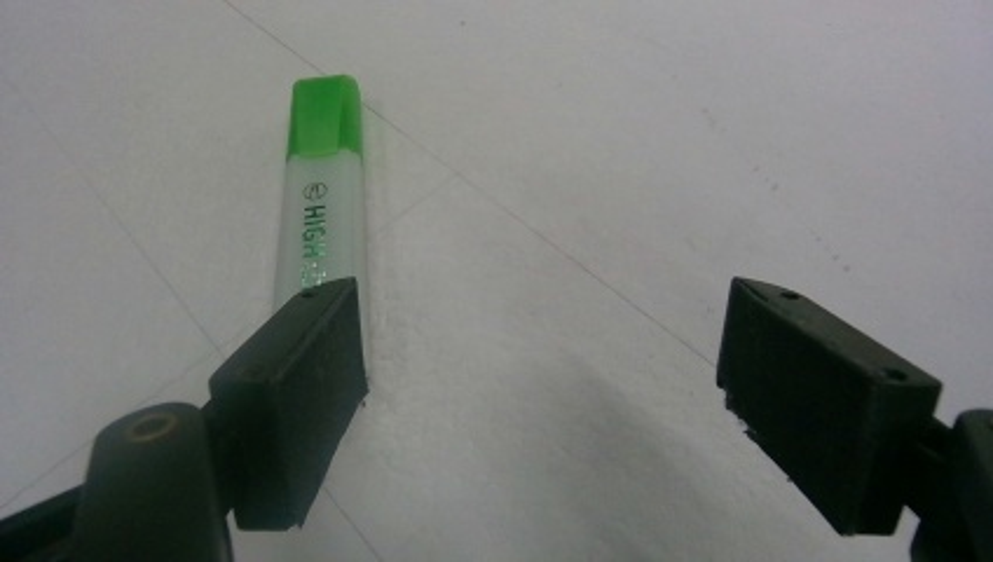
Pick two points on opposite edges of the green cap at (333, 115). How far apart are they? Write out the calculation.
Real size: about 2.3 cm
Edge pixels: (291, 115), (359, 115)
Apparent size = 359 - 291 = 68 px
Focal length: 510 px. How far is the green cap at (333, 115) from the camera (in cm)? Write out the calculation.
Depth = focal length * real size / apparent size = 510 * 2.3 / 68 = 17.2 cm
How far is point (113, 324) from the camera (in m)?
0.15
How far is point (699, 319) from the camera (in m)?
0.15
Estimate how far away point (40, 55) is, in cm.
21.5
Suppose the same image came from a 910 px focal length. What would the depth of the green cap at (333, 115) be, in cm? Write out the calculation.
Depth = focal length * real size / apparent size = 910 * 2.3 / 68 = 30.8 cm
